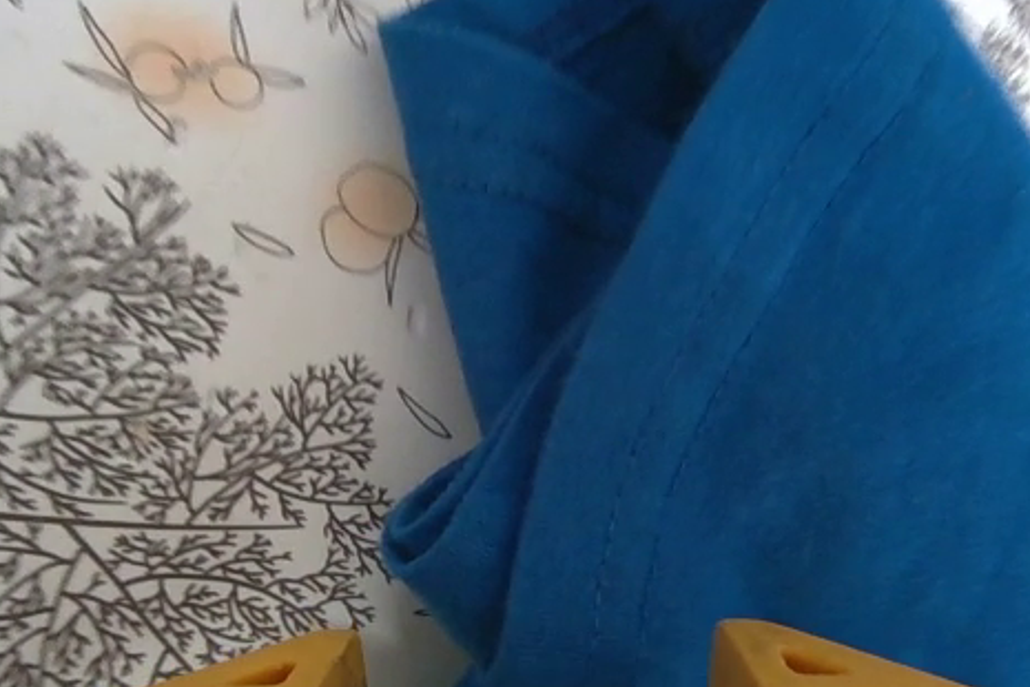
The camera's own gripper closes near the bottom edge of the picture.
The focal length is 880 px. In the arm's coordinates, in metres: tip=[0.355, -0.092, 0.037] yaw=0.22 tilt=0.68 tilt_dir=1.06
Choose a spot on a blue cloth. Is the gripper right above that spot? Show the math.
Blue cloth: pixel (818, 371)
Going straight down, the gripper lands at: (507, 650)
Offset right in the picture ~ 0.031 m
Offset up in the picture ~ 0.032 m
Picture right, in the arm's axes = (cos(yaw), sin(yaw)) = (cos(0.22), sin(0.22)) = (0.976, 0.218)
Picture up, in the arm's axes = (-sin(yaw), cos(yaw)) = (-0.218, 0.976)
Move = offset right * picture right + offset up * picture up = 0.031 * (0.976, 0.218) + 0.032 * (-0.218, 0.976) = (0.023, 0.038) m
New position = tip + move = (0.355, -0.092) + (0.023, 0.038) = (0.378, -0.054) m
Distance to move = sqrt(0.023**2 + 0.038**2) = 0.044 m
Lined up (within 0.02 m)? 0.044 >= 0.02, so no
